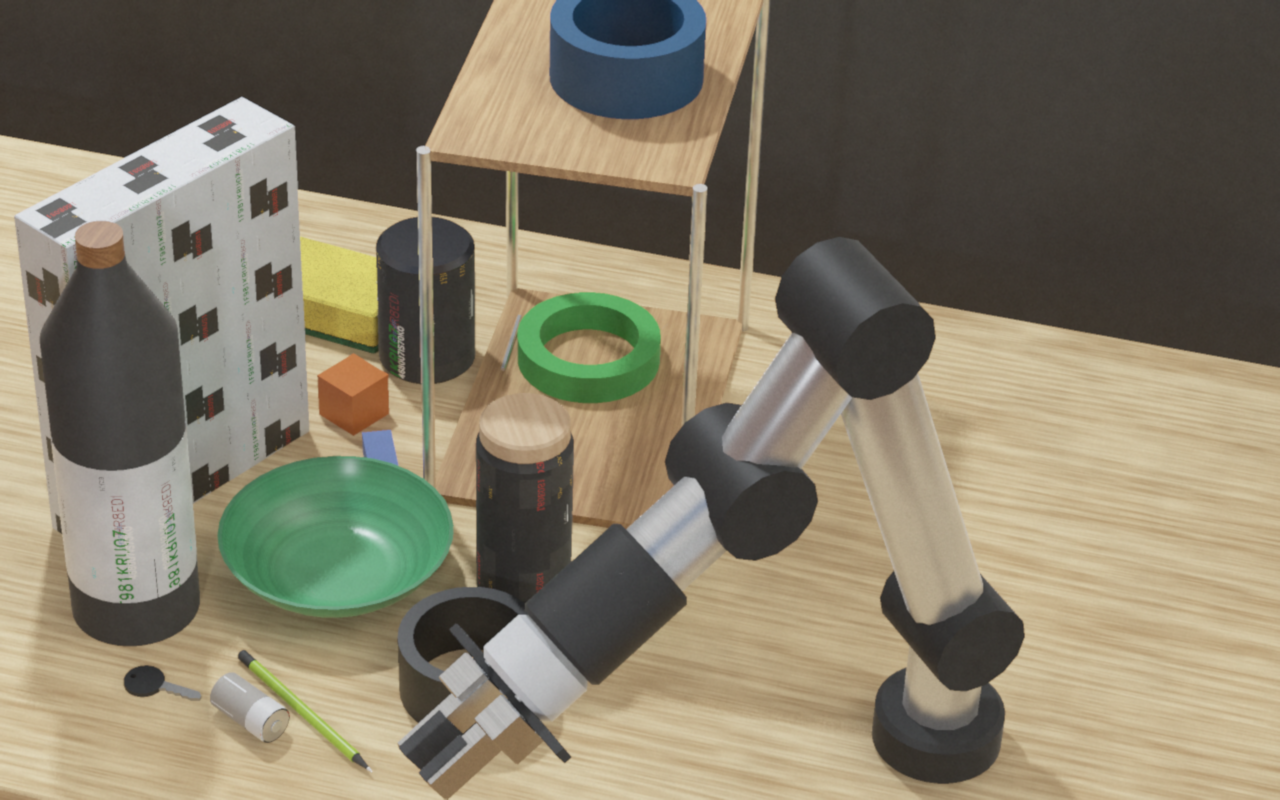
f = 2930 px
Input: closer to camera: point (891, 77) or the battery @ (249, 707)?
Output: the battery @ (249, 707)
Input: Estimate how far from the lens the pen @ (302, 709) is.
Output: 1.94 m
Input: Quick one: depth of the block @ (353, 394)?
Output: 2.16 m
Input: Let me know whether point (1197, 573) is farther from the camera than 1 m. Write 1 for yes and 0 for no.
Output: 1
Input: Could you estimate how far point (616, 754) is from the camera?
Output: 1.92 m
